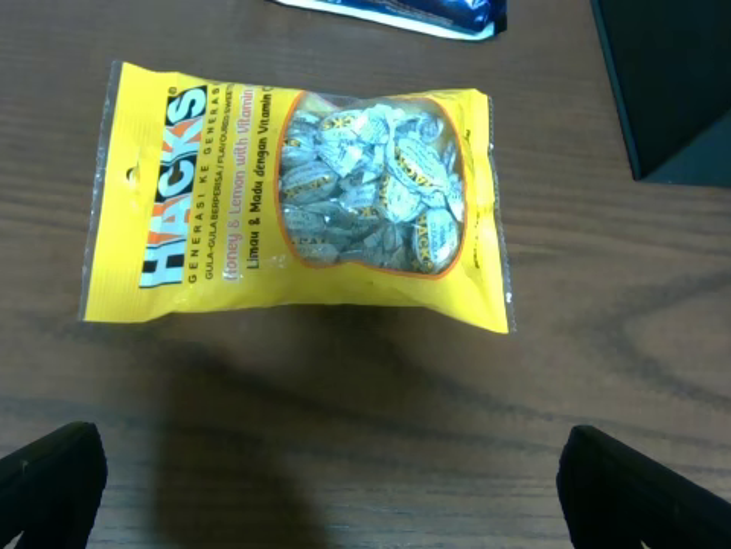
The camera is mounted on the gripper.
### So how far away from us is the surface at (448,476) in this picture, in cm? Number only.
19.2

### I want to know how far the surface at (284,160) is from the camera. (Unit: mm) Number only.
188

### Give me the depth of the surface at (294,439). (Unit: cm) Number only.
18.7

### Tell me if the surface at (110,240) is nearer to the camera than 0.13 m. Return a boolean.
false

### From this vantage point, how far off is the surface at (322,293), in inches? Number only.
7.3

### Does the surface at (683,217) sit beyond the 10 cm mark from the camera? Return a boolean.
true

